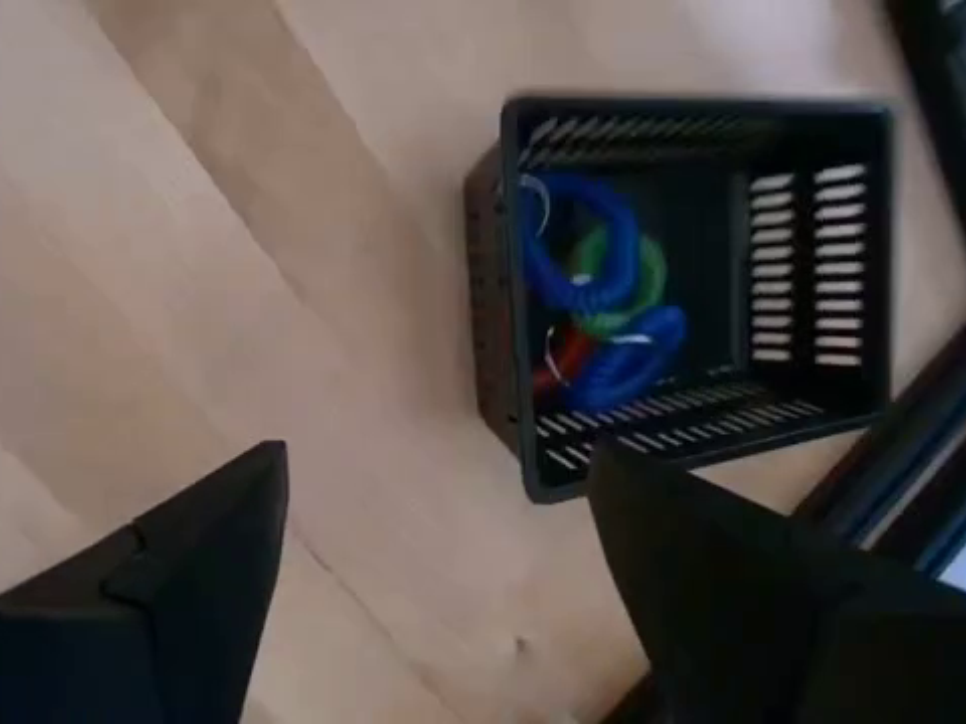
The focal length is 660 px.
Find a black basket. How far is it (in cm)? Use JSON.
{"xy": [753, 179], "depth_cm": 26.1}
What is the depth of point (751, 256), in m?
0.266
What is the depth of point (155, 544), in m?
0.069
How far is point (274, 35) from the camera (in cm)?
19.9
